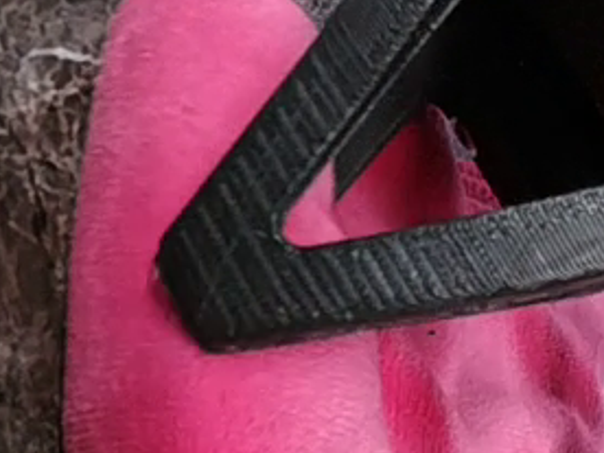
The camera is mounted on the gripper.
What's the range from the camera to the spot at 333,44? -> About 3.5 in.
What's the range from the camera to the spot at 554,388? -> About 7.2 in.
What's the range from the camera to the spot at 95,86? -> About 5.2 in.
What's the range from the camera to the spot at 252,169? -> About 3.5 in.
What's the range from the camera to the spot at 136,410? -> About 3.6 in.
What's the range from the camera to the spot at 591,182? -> About 5.1 in.
